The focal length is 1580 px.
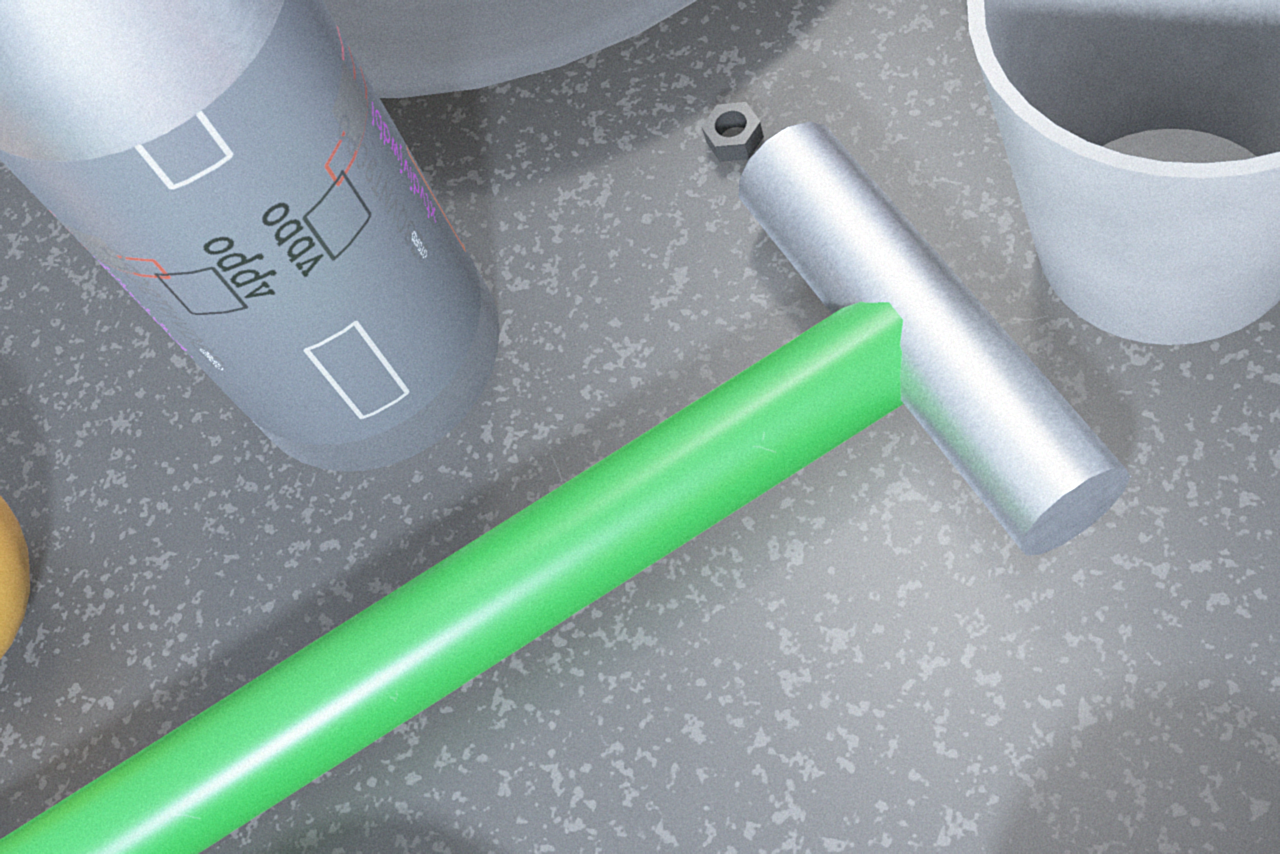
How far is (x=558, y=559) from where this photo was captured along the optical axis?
13.02 inches

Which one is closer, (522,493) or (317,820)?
(317,820)

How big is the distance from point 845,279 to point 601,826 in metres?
0.128

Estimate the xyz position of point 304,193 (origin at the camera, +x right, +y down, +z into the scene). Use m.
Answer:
(-0.063, -0.044, 0.298)

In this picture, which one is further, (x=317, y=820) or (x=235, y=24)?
(x=317, y=820)

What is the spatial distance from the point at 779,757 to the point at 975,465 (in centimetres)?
7.2

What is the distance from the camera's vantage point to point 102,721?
0.364 meters

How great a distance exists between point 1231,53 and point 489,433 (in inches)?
7.37

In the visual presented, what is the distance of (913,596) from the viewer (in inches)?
13.18

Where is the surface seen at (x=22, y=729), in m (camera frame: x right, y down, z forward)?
(-0.144, 0.070, 0.368)

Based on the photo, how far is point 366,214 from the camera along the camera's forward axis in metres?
0.316

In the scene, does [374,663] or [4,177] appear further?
[4,177]

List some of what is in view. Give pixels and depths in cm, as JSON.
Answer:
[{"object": "nut", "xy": [730, 120], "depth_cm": 39.8}]

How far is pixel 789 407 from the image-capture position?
0.334 metres

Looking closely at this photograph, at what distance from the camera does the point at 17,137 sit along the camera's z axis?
10.50 inches

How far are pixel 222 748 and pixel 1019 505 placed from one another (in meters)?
0.170

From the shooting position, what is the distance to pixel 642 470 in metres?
0.334

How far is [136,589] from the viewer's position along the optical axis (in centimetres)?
37.8
